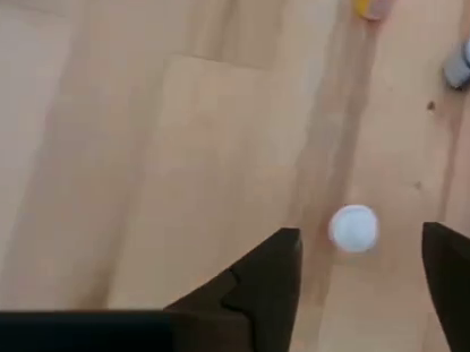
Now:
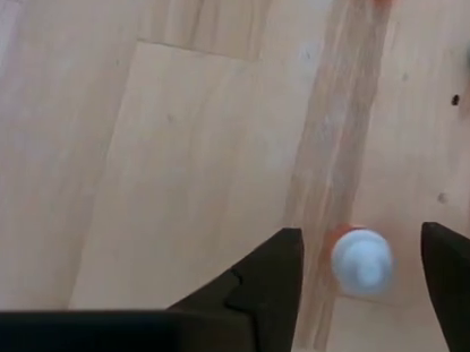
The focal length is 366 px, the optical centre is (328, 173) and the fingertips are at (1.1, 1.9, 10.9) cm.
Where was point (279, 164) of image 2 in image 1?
[288, 159]
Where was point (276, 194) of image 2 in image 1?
[285, 183]
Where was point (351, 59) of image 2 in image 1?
[347, 73]
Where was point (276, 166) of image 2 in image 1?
[286, 161]
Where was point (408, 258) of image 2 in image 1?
[392, 232]
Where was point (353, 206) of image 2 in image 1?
[348, 193]
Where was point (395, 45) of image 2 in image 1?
[383, 62]
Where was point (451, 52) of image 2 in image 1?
[428, 67]
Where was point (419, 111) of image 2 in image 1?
[402, 115]
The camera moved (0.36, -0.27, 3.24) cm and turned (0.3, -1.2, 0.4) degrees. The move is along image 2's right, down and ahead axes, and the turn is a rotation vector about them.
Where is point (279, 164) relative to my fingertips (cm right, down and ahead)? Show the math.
In image 1: (288, 159)
Lens distortion: small
Corrected for the turn = (288, 159) rotated by (-0.3, 1.2, -0.4) degrees = (296, 161)
Shift in x = 296 - 279 = 17 px
Pixels from centre = 296 - 328 = -32 px
Depth = (focal length * move right - pixels from centre * move ahead) / shift = (366 * 0.36 - (-32) * 3.24) / 17 = (131.76 - (-103.68)) / 17 = 235.44 / 17 = 13.8 cm
Right of the camera = (x - centre x) * depth / focal length = (279 - 328) * 13.8 / 366 = -1.8 cm
Down from the camera = (y - centre y) * depth / focal length = (164 - 173) * 13.8 / 366 = -0.3 cm
Offset = (right, down, depth) - fingertips = (-1.8, -0.3, 13.8) - (1.1, 1.9, 10.9) = (-2.9, -2.2, 2.9) cm
If I closed now, would that point be between the fingertips? no
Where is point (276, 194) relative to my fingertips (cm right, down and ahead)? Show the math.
In image 1: (285, 183)
Lens distortion: small
Corrected for the turn = (285, 183) rotated by (-0.3, 1.2, -0.4) degrees = (293, 185)
Shift in x = 293 - 276 = 17 px
Pixels from centre = 293 - 328 = -35 px
Depth = (focal length * move right - pixels from centre * move ahead) / shift = (366 * 0.36 - (-35) * 3.24) / 17 = (131.76 - (-113.4)) / 17 = 245.16 / 17 = 14.4 cm
Right of the camera = (x - centre x) * depth / focal length = (276 - 328) * 14.4 / 366 = -2.0 cm
Down from the camera = (y - centre y) * depth / focal length = (194 - 173) * 14.4 / 366 = 0.8 cm
Offset = (right, down, depth) - fingertips = (-2.0, 0.8, 14.4) - (1.1, 1.9, 10.9) = (-3.1, -1.1, 3.5) cm
If I closed now, would that point be between the fingertips? no
